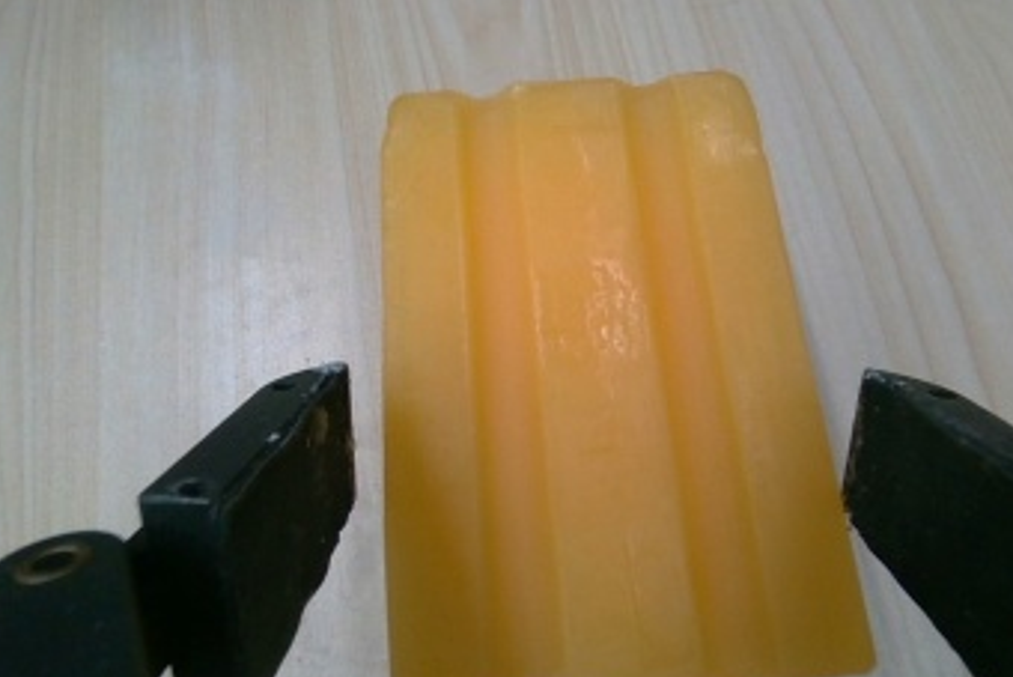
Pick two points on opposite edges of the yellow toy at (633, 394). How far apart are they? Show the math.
Physical size ≈ 7.2 cm
Edge pixels: (386, 407), (818, 385)
Size in pixels = sqrt((818 - 386)^2 + (407 - 385)^2) = 433 px
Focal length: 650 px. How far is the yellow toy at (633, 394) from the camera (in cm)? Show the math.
Depth = focal length * physical size / size in pixels = 650 * 7.2 / 433 = 10.8 cm
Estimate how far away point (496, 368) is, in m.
0.108
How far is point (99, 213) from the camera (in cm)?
21.6
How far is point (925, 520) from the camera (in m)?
0.080
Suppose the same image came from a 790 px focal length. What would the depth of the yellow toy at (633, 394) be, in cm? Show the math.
Depth = focal length * physical size / size in pixels = 790 * 7.2 / 433 = 13.1 cm
